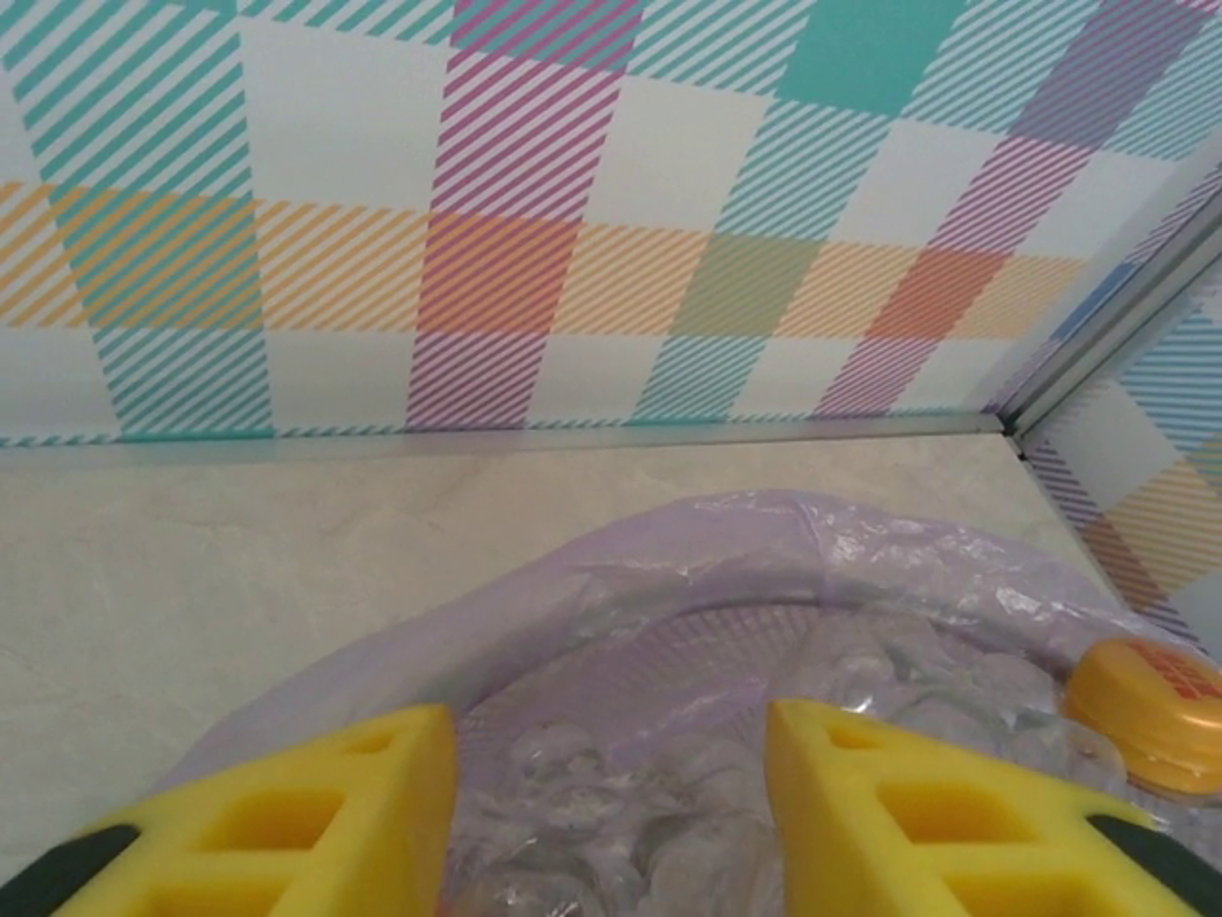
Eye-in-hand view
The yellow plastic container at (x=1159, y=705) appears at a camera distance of 141 millimetres.
